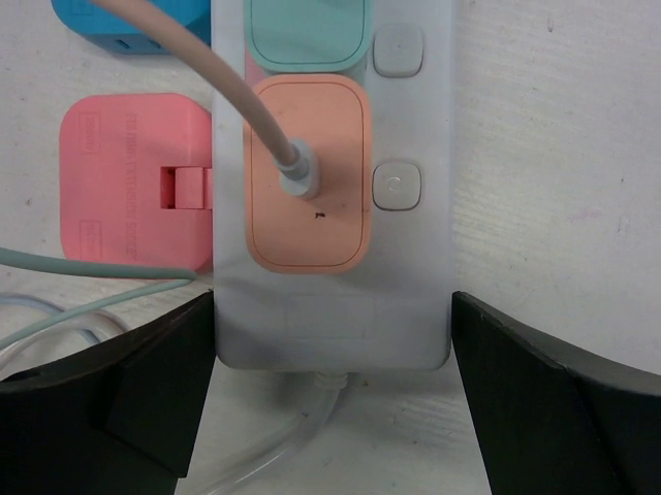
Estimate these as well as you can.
If I wanted my jaws lined up with the blue plug seen at (84, 18), how far would I slide sideways? In millimetres, please. Return JSON. Use signs: + is right.
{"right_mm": -87}
how far ahead of the gripper tips is the blue plug seen at (84, 18) along its axis
In millimetres, please. Return JSON.
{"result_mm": 70}
